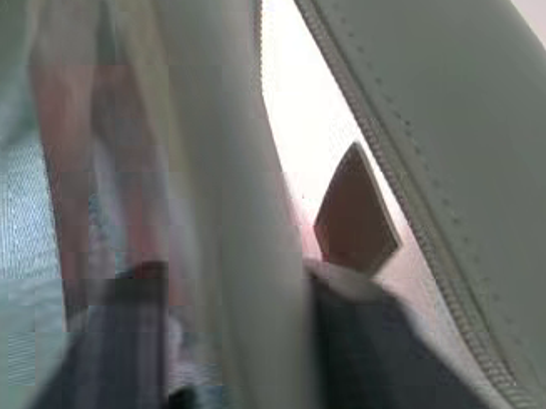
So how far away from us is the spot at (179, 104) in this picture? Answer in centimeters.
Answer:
The camera is 8.6 centimeters from the spot at (179, 104).
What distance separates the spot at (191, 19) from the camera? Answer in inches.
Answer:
It's 3.7 inches away.
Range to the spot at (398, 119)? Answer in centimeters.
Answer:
11.5 centimeters or so.
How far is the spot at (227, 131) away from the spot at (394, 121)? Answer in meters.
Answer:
0.040 meters
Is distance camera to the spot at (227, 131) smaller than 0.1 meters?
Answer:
Yep
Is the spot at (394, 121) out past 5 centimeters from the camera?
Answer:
Yep
